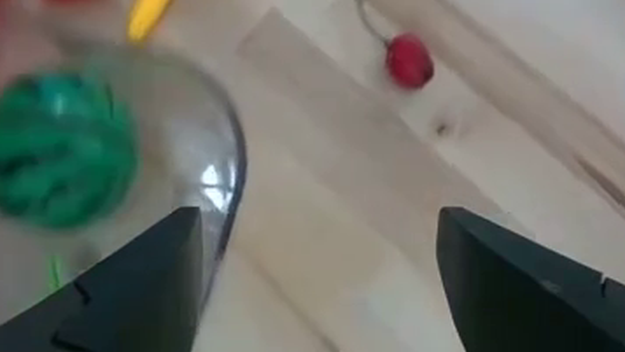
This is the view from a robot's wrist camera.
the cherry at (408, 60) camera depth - 24.3 cm
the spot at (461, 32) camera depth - 25.8 cm
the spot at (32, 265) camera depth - 25.0 cm
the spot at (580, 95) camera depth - 25.8 cm
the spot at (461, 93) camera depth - 25.7 cm
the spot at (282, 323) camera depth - 25.3 cm
